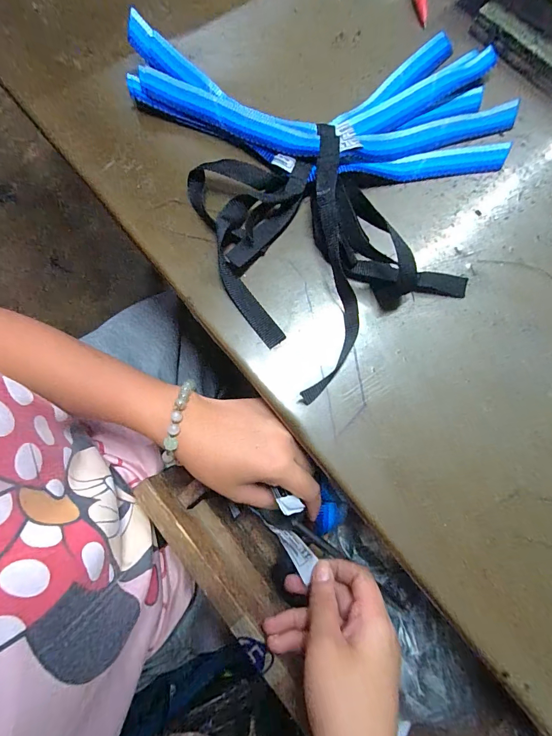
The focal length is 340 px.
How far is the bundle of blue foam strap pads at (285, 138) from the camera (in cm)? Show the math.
Endpoints: (128, 84), (516, 116)
Physical size ~ 35.2 cm
Apparent size = sqrt((516 - 128)**2 + (116 - 84)**2) = 389 px
Distance from the camera = focal length * physical size / apparent size = 340 * 35.2 / 389 = 30.8 cm
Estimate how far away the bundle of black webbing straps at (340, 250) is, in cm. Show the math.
Endpoints: (192, 169), (335, 376)
Physical size ~ 20.3 cm
Apparent size = sqrt((335 - 192)**2 + (376 - 169)**2) = 252 px
Distance from the camera = focal length * physical size / apparent size = 340 * 20.3 / 252 = 27.4 cm
